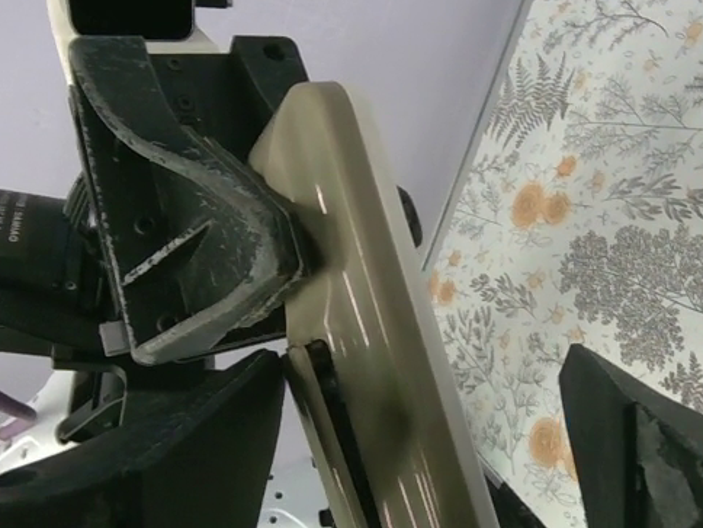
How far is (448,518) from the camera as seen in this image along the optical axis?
11.9 cm

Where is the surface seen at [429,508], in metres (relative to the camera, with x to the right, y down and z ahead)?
(0.015, 0.048, 0.121)

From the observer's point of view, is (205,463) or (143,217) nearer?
(205,463)

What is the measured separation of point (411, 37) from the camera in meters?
0.726

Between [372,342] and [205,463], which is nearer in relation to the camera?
[205,463]

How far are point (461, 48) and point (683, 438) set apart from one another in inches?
28.66

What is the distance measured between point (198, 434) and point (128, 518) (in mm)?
22

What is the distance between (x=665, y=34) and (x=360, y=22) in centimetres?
34.0

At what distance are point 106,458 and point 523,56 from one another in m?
0.643

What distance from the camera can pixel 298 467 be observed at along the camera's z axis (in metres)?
0.505

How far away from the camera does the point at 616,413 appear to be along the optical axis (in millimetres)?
104

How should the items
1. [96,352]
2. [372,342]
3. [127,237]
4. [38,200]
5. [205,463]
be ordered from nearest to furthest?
1. [205,463]
2. [372,342]
3. [127,237]
4. [38,200]
5. [96,352]

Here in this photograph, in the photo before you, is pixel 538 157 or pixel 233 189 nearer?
pixel 233 189

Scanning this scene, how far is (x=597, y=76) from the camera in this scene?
53.5cm

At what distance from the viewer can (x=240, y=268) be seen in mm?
145

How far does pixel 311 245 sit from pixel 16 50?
59.2 centimetres

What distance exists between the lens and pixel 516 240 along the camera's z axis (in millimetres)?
586

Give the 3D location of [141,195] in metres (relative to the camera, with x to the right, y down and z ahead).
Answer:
(-0.061, -0.020, 0.195)

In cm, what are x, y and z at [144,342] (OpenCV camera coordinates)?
(-5.7, 2.2, 18.3)

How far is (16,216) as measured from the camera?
0.863ft

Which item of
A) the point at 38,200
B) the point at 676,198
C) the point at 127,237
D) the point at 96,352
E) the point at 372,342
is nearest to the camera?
the point at 372,342

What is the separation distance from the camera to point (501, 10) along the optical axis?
2.407 ft

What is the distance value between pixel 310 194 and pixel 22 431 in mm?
302
